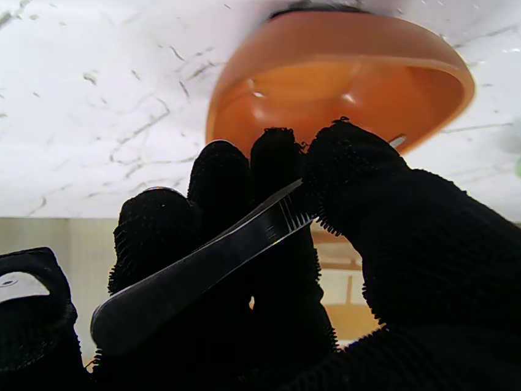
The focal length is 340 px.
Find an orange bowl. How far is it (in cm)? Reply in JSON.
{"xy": [359, 73], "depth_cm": 14.3}
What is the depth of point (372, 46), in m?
0.09
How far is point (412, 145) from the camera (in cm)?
14.8
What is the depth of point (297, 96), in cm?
15.7
